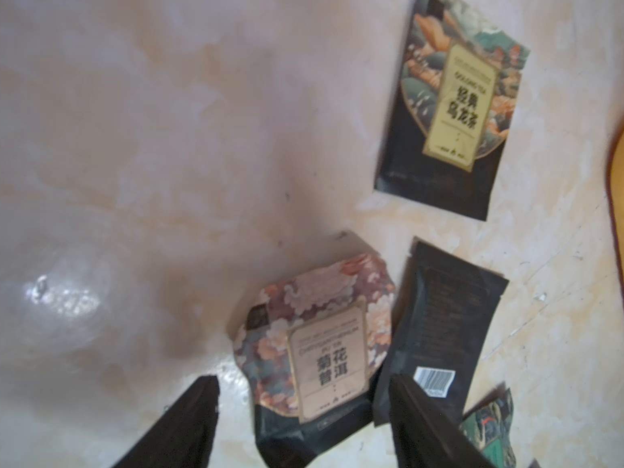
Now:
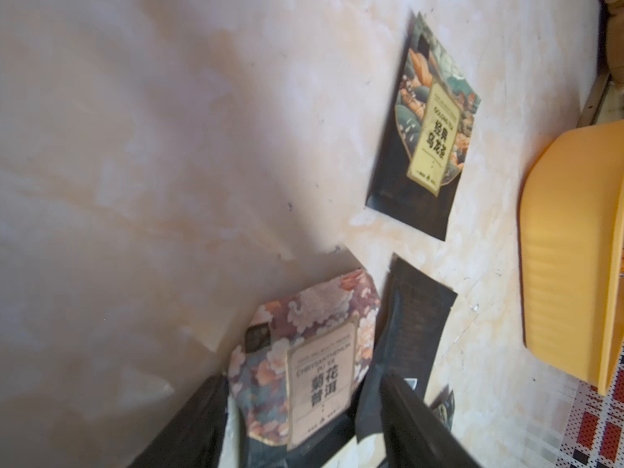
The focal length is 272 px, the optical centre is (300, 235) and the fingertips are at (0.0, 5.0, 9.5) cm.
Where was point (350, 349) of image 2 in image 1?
[358, 333]
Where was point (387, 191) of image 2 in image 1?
[399, 172]
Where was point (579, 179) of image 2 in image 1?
out of view
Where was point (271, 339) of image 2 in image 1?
[268, 319]
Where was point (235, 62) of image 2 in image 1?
[220, 71]
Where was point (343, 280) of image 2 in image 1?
[344, 265]
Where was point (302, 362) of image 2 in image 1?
[303, 342]
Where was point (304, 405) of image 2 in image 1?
[311, 383]
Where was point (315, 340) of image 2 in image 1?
[316, 322]
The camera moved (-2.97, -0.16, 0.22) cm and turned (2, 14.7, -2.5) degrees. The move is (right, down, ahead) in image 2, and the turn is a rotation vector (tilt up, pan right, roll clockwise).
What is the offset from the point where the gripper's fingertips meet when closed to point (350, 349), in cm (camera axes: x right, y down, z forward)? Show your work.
In image 1: (358, 333)
Lens distortion: small
With the camera's turn undone = (358, 333) rotated by (-2, -14.7, 2.5) degrees = (283, 343)
Parallax in x = 283 - 350 = -67 px
Pixels from centre = 283 - 300 = -17 px
Depth = (focal length × move right - pixels from centre × move ahead) / parallax = (272 × (-2.97) - (-17) × 0.22) / (-67) = (-807.84 - (-3.74)) / (-67) = -804.1 / (-67) = 12.0 cm
Right of the camera ≈ 2.2 cm
Down from the camera ≈ 4.7 cm
Offset = (right, down, depth) - fingertips = (2.2, 4.7, 12.0) - (0.0, 5.0, 9.5) = (2.2, -0.3, 2.5) cm
Between the fingers? no
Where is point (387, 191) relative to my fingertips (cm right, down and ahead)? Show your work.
In image 1: (399, 172)
Lens distortion: small
With the camera's turn undone = (399, 172) rotated by (-2, -14.7, 2.5) degrees = (327, 188)
Parallax in x = 327 - 387 = -60 px
Pixels from centre = 327 - 300 = 27 px
Depth = (focal length × move right - pixels from centre × move ahead) / parallax = (272 × (-2.97) - 27 × 0.22) / (-60) = (-807.84 - 5.94) / (-60) = -813.78 / (-60) = 13.6 cm
Right of the camera = (x - centre x) × depth / focal length = (387 - 300) × 13.6 / 272 = 4.4 cm
Down from the camera = (y - centre y) × depth / focal length = (191 - 235) × 13.6 / 272 = -2.2 cm
Offset = (right, down, depth) - fingertips = (4.4, -2.2, 13.6) - (0.0, 5.0, 9.5) = (4.4, -7.2, 4.1) cm
Between the fingers? no
